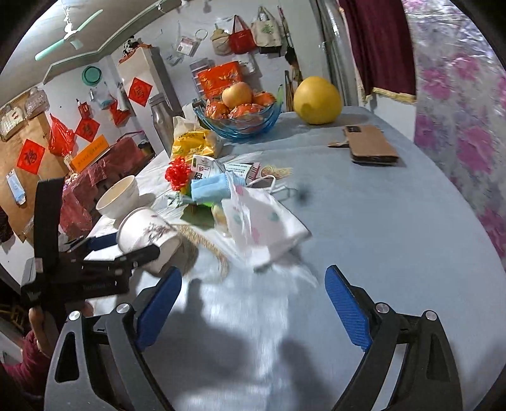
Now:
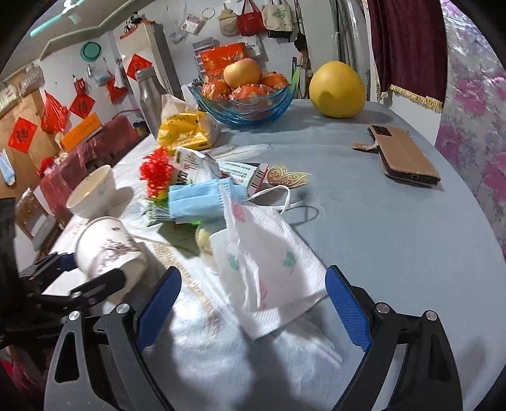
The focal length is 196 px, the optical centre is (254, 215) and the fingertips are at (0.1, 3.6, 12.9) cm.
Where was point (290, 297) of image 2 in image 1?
[275, 239]
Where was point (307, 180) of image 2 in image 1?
[290, 172]
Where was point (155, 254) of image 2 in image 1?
[181, 232]
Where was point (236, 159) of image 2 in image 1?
[236, 162]
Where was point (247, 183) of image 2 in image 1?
[245, 176]
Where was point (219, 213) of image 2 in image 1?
[226, 193]
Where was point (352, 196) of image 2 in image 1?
[326, 179]
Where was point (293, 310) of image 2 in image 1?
[278, 247]
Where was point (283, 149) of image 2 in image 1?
[274, 153]
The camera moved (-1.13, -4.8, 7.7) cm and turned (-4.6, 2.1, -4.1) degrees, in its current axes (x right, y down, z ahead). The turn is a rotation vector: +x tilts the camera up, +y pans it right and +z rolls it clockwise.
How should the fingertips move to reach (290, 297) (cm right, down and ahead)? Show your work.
In image 1: (275, 239)
Lens distortion: small
Without the rotation = (275, 239) rotated by (4.6, -2.1, 4.1) degrees = (266, 224)
Shift in y = 224 - 297 = -73 px
Pixels from centre = 224 - 215 = 9 px
Depth = (focal length · move down - pixels from centre · move ahead) / shift = (196 · (-4.8) - 9 · 7.7) / (-73) = (-940.8 - 69.3) / (-73) = -1010.1 / (-73) = 13.8 cm
Right of the camera ≈ 2.8 cm
Down from the camera ≈ 6.3 cm
From the fingertips = (right, down, depth) - fingertips = (2.8, 6.3, 13.8) - (0.1, 3.6, 12.9) = (2.7, 2.7, 0.9) cm
Would closing now pinch that exact spot? no
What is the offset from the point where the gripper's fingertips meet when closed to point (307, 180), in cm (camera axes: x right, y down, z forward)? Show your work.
In image 1: (290, 172)
Lens distortion: small
Without the rotation = (290, 172) rotated by (4.6, -2.1, 4.1) degrees = (287, 158)
Shift in y = 158 - 180 = -22 px
Pixels from centre = 158 - 215 = -57 px
Depth = (focal length · move down - pixels from centre · move ahead) / shift = (196 · (-4.8) - (-57) · 7.7) / (-22) = (-940.8 - (-438.9)) / (-22) = -501.9 / (-22) = 22.8 cm
Right of the camera ≈ 6.4 cm
Down from the camera ≈ -4.2 cm
From the fingertips = (right, down, depth) - fingertips = (6.4, -4.2, 22.8) - (0.1, 3.6, 12.9) = (6.3, -7.8, 9.9) cm
Would closing now pinch that exact spot? no
